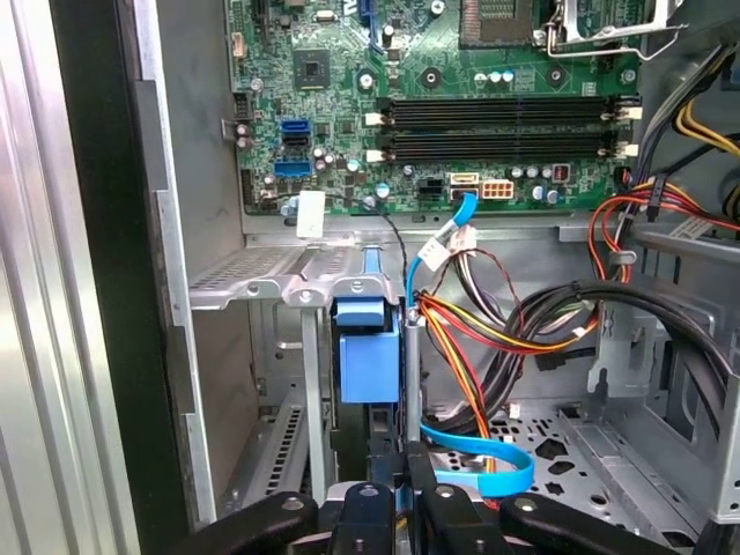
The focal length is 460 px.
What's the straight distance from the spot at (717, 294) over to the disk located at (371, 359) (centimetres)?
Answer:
The distance is about 17.6 centimeters.
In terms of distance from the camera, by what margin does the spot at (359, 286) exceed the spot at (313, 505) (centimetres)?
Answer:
The gap is 5.2 centimeters.
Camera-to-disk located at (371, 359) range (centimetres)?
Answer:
That's 16.6 centimeters.
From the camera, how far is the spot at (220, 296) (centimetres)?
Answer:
It's roughly 16.5 centimeters from the lens.
